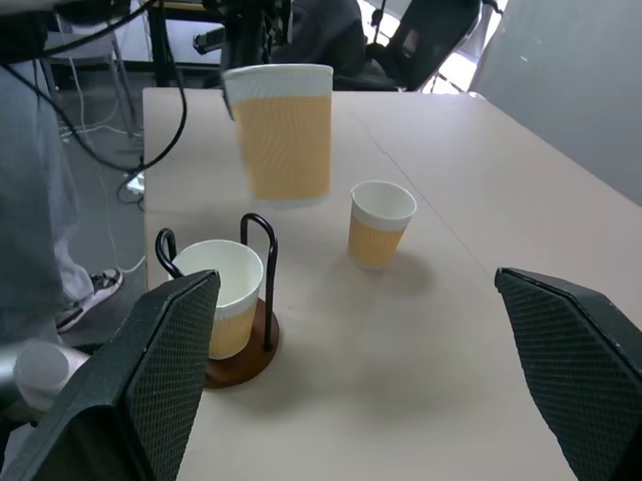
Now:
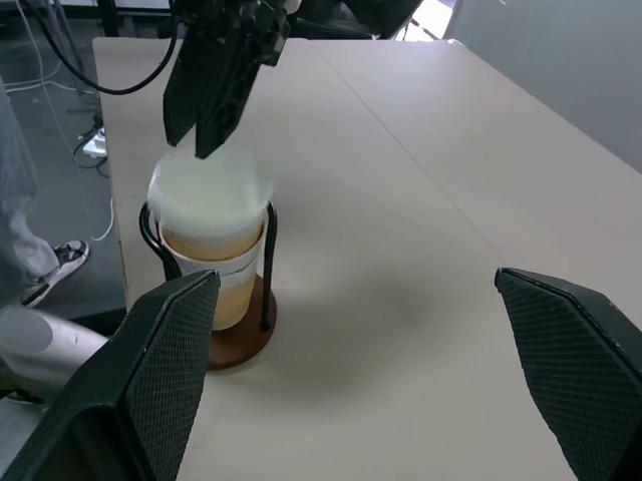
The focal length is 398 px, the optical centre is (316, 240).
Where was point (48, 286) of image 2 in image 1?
[82, 311]
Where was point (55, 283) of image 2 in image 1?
[89, 308]
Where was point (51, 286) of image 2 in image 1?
[85, 311]
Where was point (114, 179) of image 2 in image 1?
[147, 209]
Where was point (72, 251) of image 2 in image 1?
[107, 279]
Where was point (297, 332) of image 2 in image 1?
[299, 355]
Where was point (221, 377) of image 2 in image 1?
[223, 391]
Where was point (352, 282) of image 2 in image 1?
[356, 312]
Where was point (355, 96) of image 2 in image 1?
[375, 143]
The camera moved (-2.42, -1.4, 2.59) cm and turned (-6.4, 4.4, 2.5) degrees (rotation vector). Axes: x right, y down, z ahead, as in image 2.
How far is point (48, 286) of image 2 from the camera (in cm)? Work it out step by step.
In image 1: (82, 311)
Lens distortion: small
Corrected for the turn = (82, 311) rotated by (6.4, -4.4, -2.5) degrees = (45, 279)
Disparity in y = 279 - 286 = -7 px, too small to triangulate
Estimated depth: about 110.8 cm
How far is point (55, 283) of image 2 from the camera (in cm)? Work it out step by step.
In image 1: (89, 308)
Lens distortion: small
Corrected for the turn = (89, 308) rotated by (6.4, -4.4, -2.5) degrees = (53, 276)
Disparity in y = 276 - 283 = -7 px, too small to triangulate
Estimated depth: about 114.4 cm
